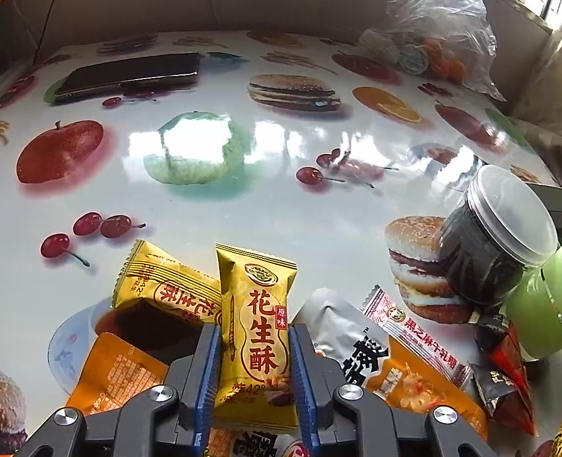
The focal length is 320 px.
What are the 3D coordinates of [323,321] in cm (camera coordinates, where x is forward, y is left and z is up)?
(13.5, -1.9, -4.1)

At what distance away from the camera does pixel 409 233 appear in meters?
0.20

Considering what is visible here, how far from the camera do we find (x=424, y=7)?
333 millimetres

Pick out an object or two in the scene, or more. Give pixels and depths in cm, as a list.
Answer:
- plastic bag [439, 32]: 35.2 cm
- phone [131, 75]: 27.9 cm
- yellow peanut-crisp packet [257, 319]: 11.3 cm

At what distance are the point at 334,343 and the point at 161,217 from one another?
0.12m

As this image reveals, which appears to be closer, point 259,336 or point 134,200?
point 259,336

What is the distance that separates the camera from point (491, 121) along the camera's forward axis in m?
0.36

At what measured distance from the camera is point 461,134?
0.31 m

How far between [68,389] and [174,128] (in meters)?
0.20

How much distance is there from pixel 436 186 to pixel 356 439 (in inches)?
8.85

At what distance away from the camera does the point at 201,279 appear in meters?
0.14

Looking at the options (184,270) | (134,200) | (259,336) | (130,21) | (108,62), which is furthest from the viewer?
(130,21)

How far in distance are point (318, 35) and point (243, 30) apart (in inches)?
5.16

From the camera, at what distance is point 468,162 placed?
0.28m

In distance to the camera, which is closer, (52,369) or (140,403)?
(140,403)

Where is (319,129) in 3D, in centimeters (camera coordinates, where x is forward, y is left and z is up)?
(26.0, -3.4, 8.5)

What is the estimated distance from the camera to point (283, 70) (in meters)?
0.33

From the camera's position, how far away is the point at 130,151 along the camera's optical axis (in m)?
0.21
